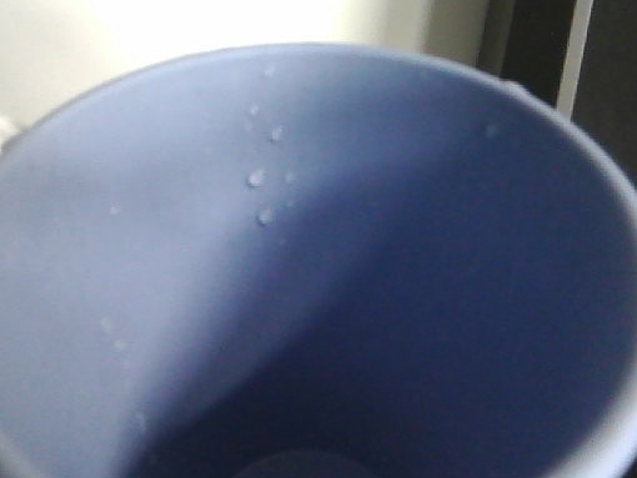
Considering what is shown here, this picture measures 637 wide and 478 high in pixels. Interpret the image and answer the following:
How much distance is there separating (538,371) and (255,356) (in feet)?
0.208

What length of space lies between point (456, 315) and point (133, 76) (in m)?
0.077

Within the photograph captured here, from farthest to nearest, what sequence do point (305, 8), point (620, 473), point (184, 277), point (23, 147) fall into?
point (305, 8), point (184, 277), point (23, 147), point (620, 473)

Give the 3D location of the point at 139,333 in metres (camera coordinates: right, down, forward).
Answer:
(-0.035, 0.019, 0.121)

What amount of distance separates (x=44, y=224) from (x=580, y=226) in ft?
0.281

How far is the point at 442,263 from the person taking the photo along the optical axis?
119 millimetres

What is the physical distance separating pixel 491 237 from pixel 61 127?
0.256ft

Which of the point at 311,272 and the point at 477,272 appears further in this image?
the point at 311,272

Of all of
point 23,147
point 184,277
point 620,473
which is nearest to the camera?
point 620,473

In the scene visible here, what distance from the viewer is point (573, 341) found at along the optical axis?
0.309 feet

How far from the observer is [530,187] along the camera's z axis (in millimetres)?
101

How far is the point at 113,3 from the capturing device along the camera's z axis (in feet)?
1.016

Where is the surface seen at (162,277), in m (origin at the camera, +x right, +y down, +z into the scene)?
(-0.031, 0.008, 0.123)

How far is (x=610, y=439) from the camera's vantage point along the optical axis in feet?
0.234

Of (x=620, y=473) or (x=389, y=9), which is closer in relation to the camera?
(x=620, y=473)

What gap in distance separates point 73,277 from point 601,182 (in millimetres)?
87

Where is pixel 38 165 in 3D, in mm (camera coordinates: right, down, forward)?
(-46, -12, 100)

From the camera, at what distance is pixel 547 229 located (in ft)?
0.329

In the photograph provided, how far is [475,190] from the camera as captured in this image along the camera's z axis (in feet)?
0.362

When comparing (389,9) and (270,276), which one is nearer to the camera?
(270,276)

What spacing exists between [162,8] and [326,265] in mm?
230

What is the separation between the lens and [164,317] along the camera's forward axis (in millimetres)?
126

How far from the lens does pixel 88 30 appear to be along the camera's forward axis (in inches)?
12.26
